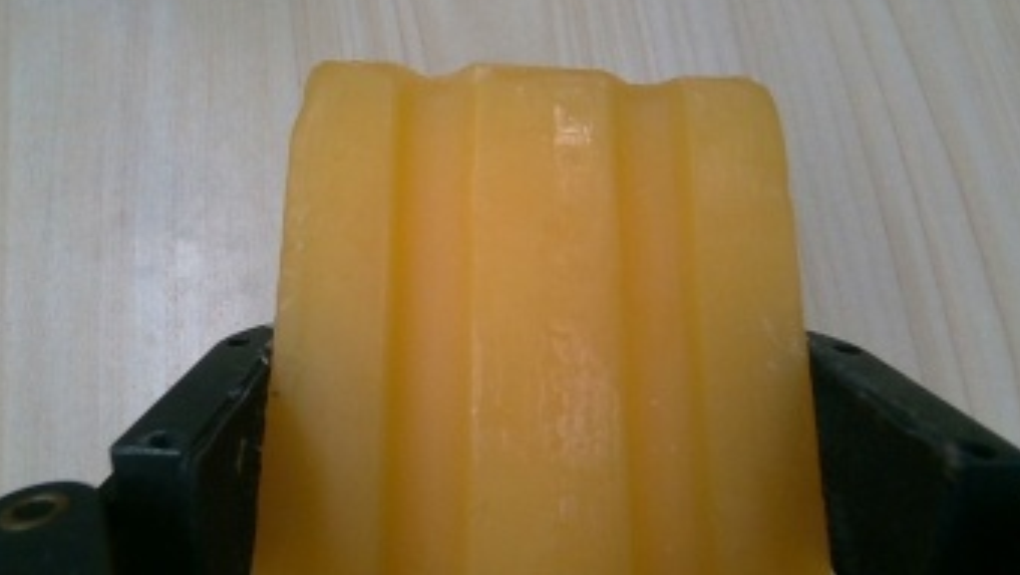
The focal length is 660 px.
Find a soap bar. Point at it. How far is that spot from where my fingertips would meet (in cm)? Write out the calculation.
Where the fingertips would meet: at (517, 350), depth ≈ 11.2 cm
Soap bar: at (540, 507), depth ≈ 7.4 cm
Forward = object depth - fingertip depth = 7.4 - 11.2 = -3.8 cm
Right of the fingertips ≈ 0.0 cm
Down from the fingertips ≈ 1.6 cm
Straight-line distance = √(forward² + right² + down²) = √((-3.8)² + 0.0² + 1.6²) = 4.1 cm
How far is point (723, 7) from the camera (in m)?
0.197
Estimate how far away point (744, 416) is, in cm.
7.8
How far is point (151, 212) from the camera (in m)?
0.180
